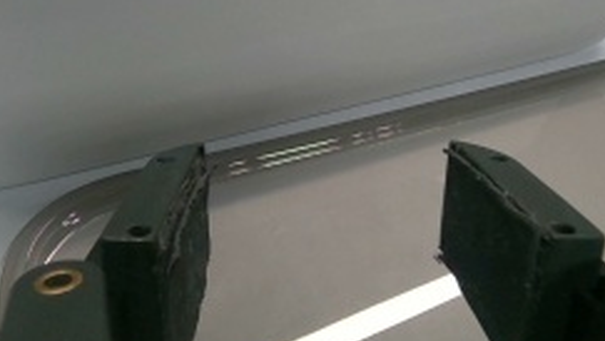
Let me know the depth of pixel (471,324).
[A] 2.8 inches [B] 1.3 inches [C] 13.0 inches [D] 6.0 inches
D
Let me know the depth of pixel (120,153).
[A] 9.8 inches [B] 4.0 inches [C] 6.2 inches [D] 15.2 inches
C
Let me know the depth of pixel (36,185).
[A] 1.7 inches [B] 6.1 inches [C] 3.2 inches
B
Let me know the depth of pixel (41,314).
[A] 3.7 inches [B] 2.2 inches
B
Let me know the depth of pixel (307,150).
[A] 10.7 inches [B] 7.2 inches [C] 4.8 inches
B
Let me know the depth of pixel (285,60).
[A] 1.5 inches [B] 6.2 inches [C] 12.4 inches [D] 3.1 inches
B
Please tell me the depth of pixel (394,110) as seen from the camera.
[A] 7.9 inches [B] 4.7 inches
A
